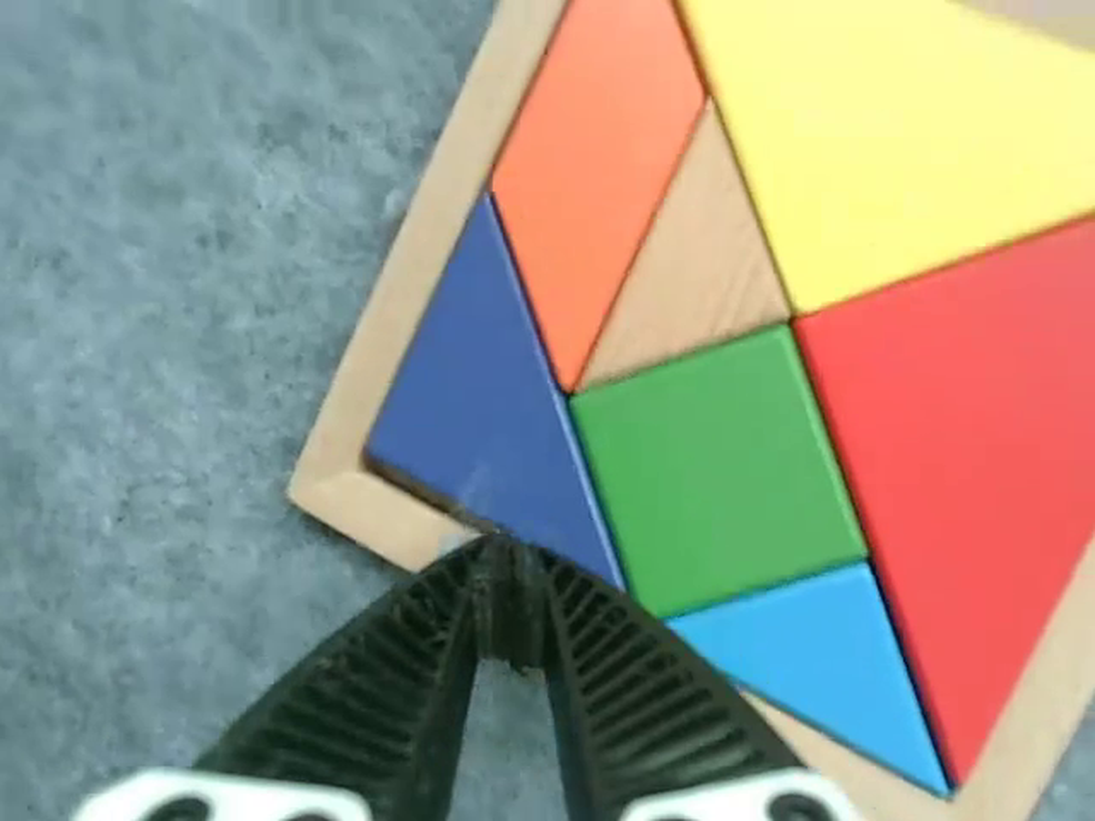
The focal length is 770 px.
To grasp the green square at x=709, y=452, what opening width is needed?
roughly 1.3 inches

